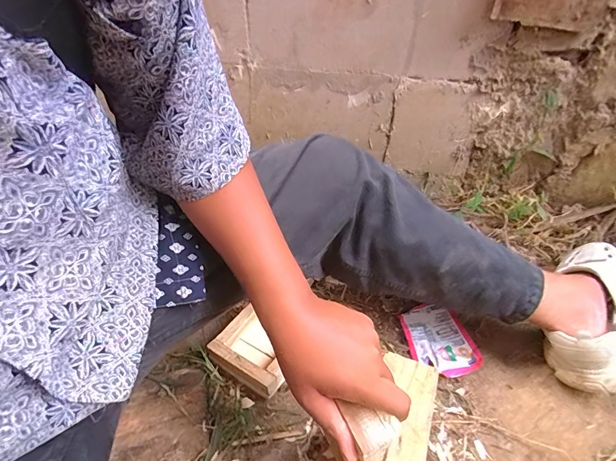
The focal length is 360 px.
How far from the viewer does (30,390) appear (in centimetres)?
24.0

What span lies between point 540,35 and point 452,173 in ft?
0.96

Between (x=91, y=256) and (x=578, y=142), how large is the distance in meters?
0.89

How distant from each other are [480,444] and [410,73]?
24.57 inches

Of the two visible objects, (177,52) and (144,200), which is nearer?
(177,52)

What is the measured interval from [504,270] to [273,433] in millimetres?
383

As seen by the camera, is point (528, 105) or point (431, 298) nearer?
point (431, 298)

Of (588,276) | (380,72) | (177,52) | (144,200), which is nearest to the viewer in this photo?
(177,52)

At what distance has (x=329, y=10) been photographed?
631 millimetres

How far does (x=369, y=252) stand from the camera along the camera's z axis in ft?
1.64

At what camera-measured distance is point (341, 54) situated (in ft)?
2.21

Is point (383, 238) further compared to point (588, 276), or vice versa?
point (588, 276)

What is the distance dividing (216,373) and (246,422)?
0.281ft

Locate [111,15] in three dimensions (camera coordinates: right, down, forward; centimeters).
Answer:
(-11.7, -12.9, 21.3)

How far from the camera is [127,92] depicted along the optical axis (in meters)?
0.28

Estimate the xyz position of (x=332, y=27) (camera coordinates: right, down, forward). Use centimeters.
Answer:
(4.4, -36.9, 64.8)

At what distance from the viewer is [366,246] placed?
0.50 metres

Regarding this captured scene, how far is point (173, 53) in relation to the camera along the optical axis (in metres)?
0.26

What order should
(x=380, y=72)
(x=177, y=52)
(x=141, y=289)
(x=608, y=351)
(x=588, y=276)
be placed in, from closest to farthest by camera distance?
(x=177, y=52) < (x=141, y=289) < (x=608, y=351) < (x=588, y=276) < (x=380, y=72)

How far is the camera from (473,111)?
0.72 meters

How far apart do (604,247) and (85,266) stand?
2.582 ft

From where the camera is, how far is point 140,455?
17.54 inches

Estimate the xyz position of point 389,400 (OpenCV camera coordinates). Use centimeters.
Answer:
(6.8, 14.2, 29.7)
